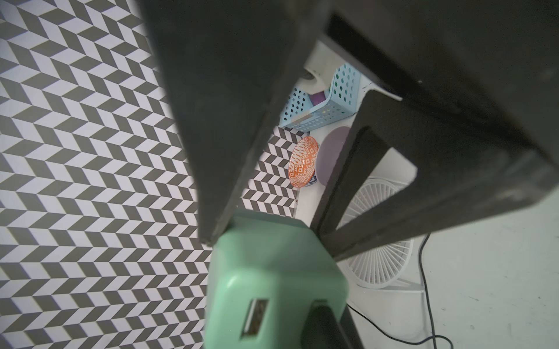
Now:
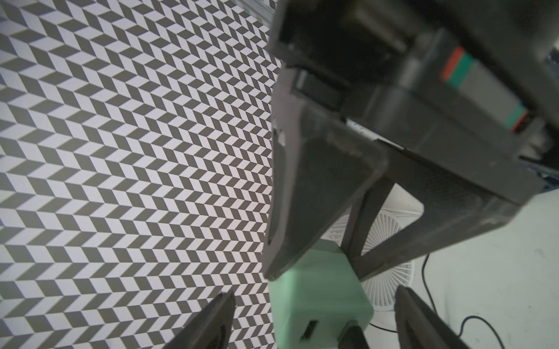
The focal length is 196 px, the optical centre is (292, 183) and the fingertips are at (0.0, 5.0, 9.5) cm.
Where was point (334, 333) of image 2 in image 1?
[296, 321]
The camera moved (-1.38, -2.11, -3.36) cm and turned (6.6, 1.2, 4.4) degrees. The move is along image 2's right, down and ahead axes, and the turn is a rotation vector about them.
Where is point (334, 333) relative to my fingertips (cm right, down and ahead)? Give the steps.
In image 1: (296, 321)
Lens distortion: small
With the camera's turn undone = (296, 321) rotated by (-6.6, -1.2, -4.4) degrees = (305, 357)
Parallax in x = 305 - 334 = -29 px
Pixels from centre = 305 - 292 = 13 px
Depth = (focal length * move right - pixels from centre * move ahead) / parallax = (196 * (-1.38) - 13 * (-3.36)) / (-29) = (-270.48 - (-43.68)) / (-29) = -226.8 / (-29) = 7.8 cm
Right of the camera ~ 1.7 cm
Down from the camera ~ 5.6 cm
From the fingertips = (right, down, depth) - fingertips = (1.7, 5.6, 7.8) - (0.0, 5.0, 9.5) = (1.7, 0.6, -1.7) cm
Is that point where the fingertips would close? yes
